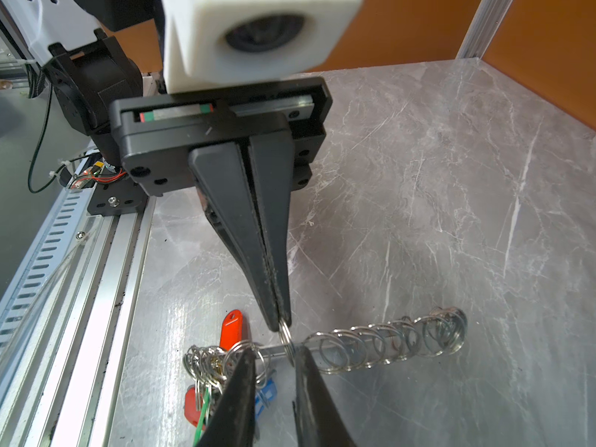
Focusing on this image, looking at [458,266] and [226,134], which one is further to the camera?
[458,266]

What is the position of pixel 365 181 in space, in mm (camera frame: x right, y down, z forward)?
(92, -56, 361)

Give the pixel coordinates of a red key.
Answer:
(192, 404)

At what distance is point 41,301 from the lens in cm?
23.3

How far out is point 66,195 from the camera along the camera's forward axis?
12.40 inches

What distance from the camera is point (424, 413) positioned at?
0.209 metres

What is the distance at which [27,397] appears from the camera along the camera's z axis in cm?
19.0

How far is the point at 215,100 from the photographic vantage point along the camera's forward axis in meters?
0.107

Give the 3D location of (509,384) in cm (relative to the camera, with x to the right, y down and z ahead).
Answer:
(17.0, 12.2, 22.6)

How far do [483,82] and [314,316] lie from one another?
59.9cm

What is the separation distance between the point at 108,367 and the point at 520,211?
48.1 centimetres

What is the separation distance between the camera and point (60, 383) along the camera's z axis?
7.85 inches

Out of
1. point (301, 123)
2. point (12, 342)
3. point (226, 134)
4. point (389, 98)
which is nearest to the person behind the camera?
point (226, 134)

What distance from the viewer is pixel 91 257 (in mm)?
267

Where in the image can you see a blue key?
[269, 390]

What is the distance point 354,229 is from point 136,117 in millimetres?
255

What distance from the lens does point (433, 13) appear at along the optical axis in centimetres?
59.3

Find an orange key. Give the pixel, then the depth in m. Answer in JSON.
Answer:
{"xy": [231, 325], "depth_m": 0.227}

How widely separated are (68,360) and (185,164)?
233 mm

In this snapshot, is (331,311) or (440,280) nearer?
(331,311)
